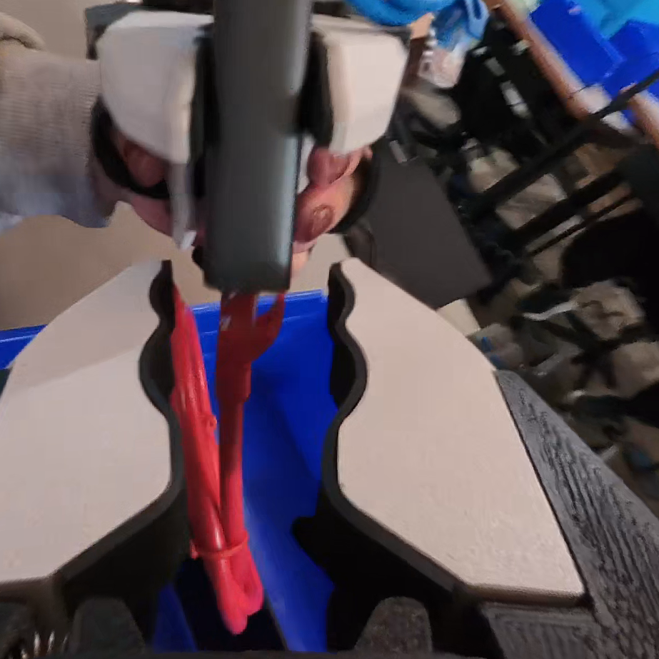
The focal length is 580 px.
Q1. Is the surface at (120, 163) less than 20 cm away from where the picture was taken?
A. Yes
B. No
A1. A. Yes

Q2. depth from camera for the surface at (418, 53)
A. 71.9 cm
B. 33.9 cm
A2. B. 33.9 cm

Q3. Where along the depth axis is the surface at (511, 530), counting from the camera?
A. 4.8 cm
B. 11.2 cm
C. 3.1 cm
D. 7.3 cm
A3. D. 7.3 cm

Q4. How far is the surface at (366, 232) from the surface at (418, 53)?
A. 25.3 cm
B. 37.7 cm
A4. B. 37.7 cm

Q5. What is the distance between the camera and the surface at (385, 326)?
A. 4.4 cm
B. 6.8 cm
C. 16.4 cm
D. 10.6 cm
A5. D. 10.6 cm

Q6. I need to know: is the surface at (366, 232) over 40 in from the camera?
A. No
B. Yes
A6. A. No

